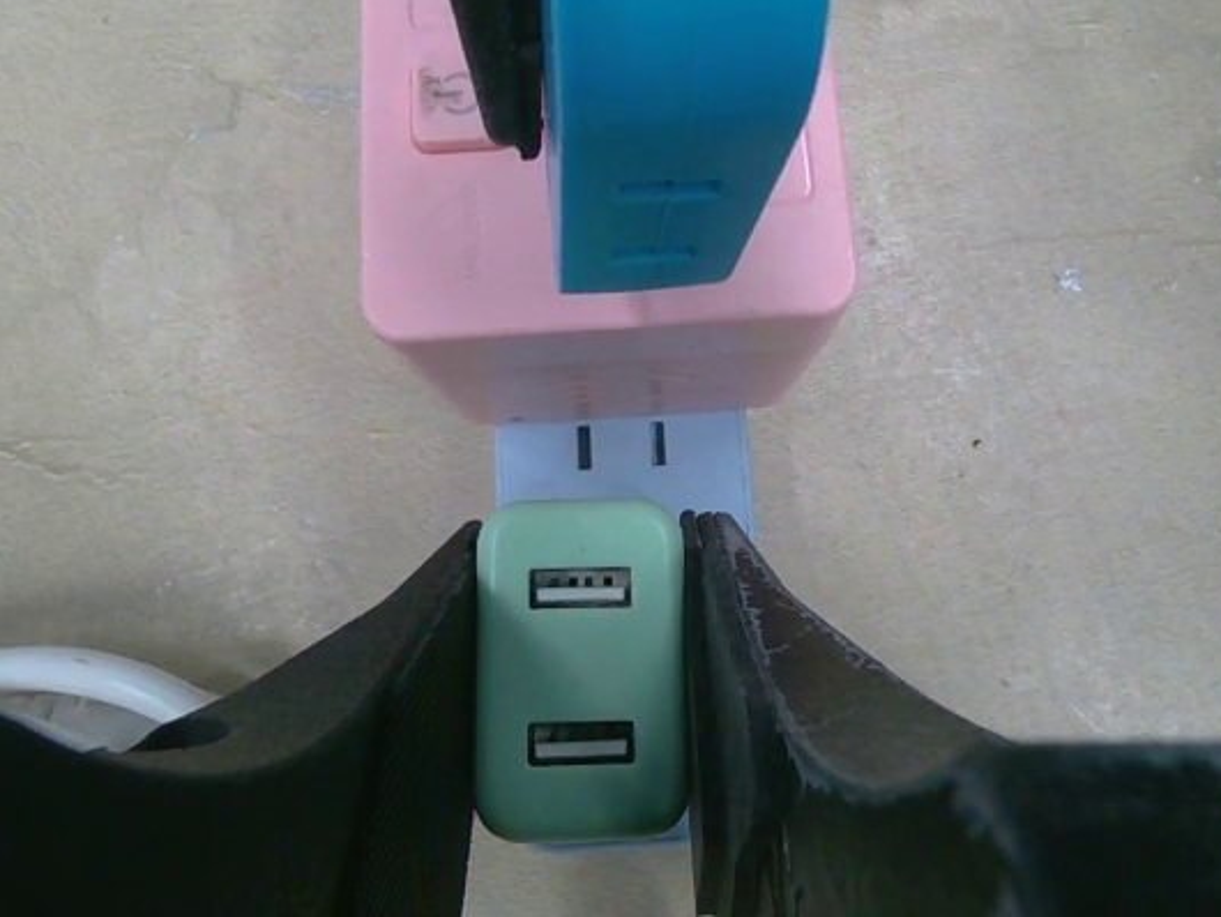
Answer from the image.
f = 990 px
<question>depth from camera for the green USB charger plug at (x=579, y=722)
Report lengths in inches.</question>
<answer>4.6in</answer>
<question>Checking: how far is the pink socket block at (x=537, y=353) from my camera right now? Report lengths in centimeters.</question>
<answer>12.3cm</answer>
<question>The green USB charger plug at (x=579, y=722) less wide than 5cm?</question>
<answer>yes</answer>
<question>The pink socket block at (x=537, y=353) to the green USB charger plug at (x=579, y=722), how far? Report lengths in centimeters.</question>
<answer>4.5cm</answer>
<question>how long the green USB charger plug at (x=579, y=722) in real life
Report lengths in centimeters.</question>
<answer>3.9cm</answer>
